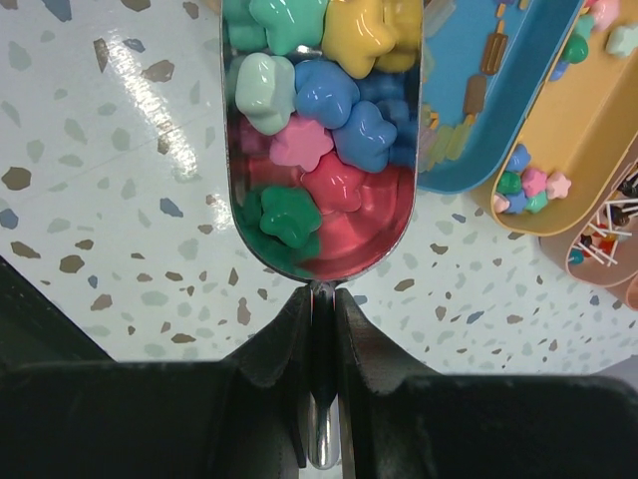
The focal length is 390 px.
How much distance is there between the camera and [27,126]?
244 mm

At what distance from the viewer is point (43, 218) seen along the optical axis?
0.900 ft

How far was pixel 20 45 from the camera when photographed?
223mm

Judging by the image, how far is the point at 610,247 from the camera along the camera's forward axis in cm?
38.6

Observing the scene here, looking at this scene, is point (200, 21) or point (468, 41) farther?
point (468, 41)

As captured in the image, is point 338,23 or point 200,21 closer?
point 338,23

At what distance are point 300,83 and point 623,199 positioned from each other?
36.5cm

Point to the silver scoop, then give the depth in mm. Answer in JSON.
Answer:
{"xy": [396, 215], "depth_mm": 126}

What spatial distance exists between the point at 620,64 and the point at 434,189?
0.180m

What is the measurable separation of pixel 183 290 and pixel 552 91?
336 mm

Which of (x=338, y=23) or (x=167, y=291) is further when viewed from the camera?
(x=167, y=291)

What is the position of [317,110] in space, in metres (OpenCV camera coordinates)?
(-0.003, -0.041, 0.118)

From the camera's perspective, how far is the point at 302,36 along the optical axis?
0.377ft

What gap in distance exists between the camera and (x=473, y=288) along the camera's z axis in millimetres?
399

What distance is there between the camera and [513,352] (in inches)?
18.47

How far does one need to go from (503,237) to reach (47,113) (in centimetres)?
37.5

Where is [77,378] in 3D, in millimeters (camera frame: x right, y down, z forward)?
(-22, 11, 34)

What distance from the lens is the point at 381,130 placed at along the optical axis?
121mm
